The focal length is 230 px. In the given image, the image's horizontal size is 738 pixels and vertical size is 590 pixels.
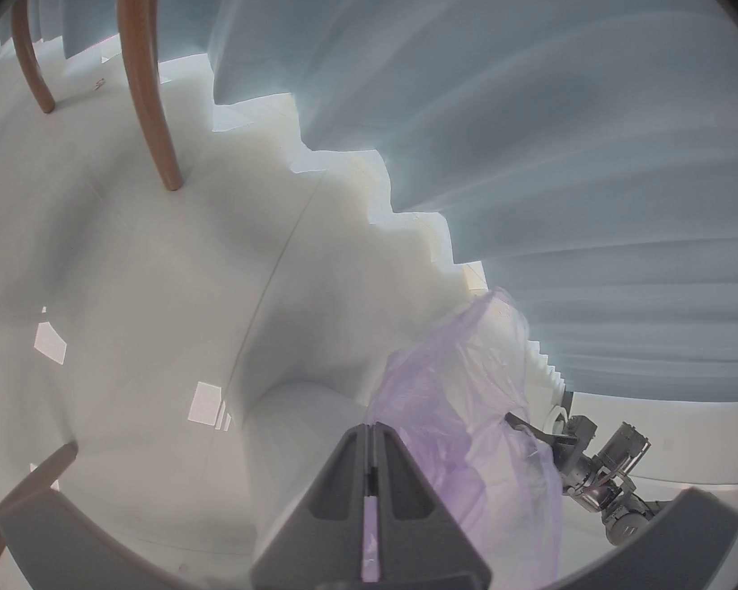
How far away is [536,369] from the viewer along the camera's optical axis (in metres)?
0.985

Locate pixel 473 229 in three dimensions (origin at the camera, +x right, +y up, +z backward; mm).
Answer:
(231, 147, -482)

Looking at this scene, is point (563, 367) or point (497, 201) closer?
point (497, 201)

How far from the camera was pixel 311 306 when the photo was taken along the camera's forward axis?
37.2cm

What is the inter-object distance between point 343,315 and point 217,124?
393 millimetres

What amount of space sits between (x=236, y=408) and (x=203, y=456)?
0.307 feet

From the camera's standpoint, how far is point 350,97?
23.5 centimetres

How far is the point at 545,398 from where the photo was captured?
3.773ft

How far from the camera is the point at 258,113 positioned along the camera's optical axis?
32.6cm

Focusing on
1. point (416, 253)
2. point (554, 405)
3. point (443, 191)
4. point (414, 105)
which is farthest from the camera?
point (554, 405)

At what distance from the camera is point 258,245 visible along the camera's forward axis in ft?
1.073

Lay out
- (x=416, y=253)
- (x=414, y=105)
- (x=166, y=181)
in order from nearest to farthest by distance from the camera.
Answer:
(x=166, y=181) < (x=414, y=105) < (x=416, y=253)

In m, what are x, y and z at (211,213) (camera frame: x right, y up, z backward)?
(-0.225, 0.121, -0.287)

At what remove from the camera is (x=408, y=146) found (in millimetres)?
362

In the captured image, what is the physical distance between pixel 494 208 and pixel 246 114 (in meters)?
0.494

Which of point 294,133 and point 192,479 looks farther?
point 294,133

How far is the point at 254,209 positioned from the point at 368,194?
0.227m

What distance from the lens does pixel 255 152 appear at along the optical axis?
325 millimetres

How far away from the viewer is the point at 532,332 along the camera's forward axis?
31.50 inches

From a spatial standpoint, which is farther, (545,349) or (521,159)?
(545,349)

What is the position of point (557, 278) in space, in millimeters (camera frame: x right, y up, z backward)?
(460, 47, -474)

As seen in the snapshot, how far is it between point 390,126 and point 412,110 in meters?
0.050

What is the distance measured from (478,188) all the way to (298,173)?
0.318 m
